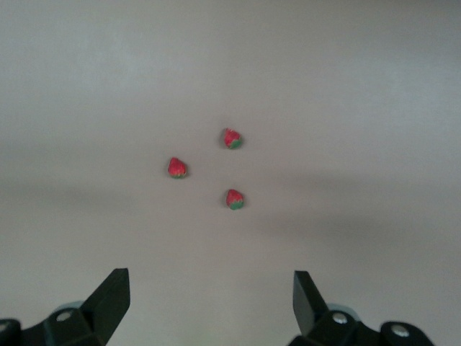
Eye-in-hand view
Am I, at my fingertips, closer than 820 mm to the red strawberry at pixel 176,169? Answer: Yes.
